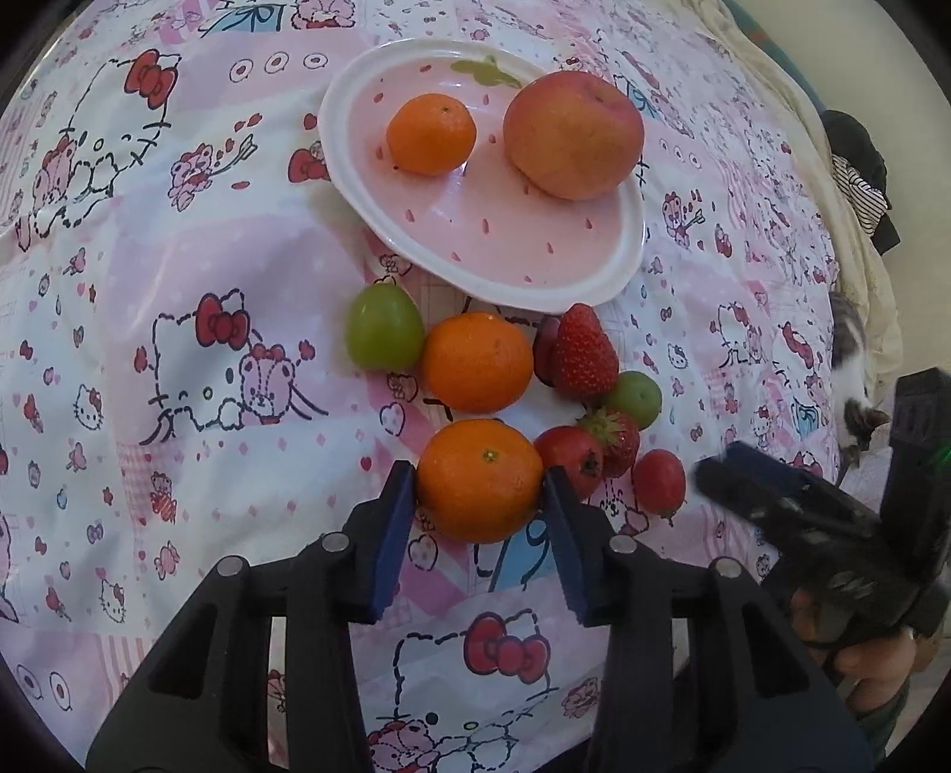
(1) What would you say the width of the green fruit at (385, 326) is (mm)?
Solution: Roughly 30 mm.
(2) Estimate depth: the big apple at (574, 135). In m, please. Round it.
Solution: Roughly 0.14 m.
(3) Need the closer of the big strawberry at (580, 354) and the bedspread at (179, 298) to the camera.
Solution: The bedspread.
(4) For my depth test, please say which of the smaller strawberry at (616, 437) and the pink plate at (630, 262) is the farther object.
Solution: The pink plate.
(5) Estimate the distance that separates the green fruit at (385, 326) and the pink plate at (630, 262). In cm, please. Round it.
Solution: Roughly 15 cm.
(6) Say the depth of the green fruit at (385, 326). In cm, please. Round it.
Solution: Roughly 13 cm.
